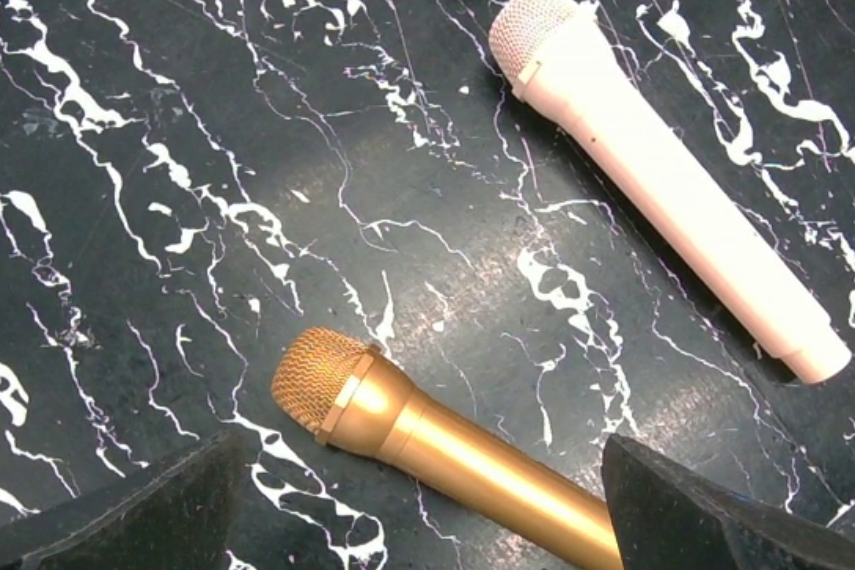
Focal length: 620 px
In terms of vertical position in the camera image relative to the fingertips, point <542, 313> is further up.
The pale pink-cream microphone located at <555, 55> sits 28 cm from the camera.
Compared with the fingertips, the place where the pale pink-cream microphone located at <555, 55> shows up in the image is higher.
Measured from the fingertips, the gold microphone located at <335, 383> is 11 cm away.
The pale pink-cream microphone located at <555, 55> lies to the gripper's right.
